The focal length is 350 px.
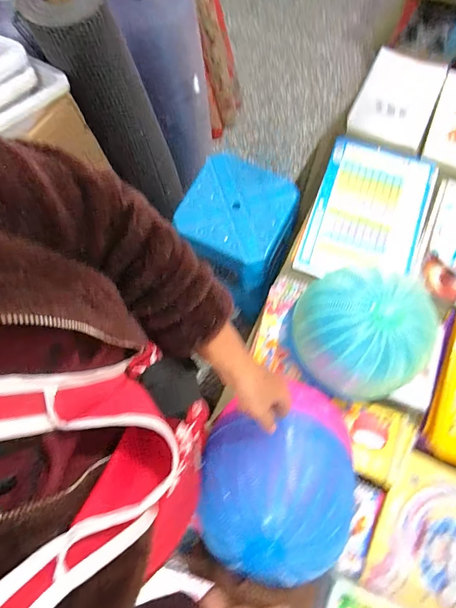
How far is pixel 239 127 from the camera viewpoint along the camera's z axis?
5.077ft

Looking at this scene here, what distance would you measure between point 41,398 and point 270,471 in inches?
15.25

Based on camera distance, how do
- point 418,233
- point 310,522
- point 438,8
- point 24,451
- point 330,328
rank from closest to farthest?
point 24,451
point 310,522
point 330,328
point 418,233
point 438,8

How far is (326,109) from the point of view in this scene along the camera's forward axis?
159.1 cm

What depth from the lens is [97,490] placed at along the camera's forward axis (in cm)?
20.7

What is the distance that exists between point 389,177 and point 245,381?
698 mm

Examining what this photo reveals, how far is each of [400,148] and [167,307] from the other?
0.82 meters

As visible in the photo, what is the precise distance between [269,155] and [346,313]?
3.827 feet

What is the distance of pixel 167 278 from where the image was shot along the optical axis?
0.34 metres

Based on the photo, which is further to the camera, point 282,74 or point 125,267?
point 282,74

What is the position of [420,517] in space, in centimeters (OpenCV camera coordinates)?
(36.1, 39.8, 63.2)

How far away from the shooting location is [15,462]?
18.8 centimetres

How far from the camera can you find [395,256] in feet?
2.56

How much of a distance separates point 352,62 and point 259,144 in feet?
2.02

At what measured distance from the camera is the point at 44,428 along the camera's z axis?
18.9cm

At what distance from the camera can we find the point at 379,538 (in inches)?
24.67

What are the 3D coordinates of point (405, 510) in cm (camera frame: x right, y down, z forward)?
(33.4, 38.7, 63.6)

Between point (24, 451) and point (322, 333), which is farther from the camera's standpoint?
point (322, 333)

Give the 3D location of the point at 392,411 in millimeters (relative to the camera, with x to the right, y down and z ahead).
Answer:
(317, 207, 654)

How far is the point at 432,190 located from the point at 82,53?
0.82 meters

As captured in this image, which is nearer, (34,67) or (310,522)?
(310,522)

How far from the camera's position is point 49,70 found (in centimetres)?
66.9

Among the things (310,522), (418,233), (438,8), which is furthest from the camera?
(438,8)
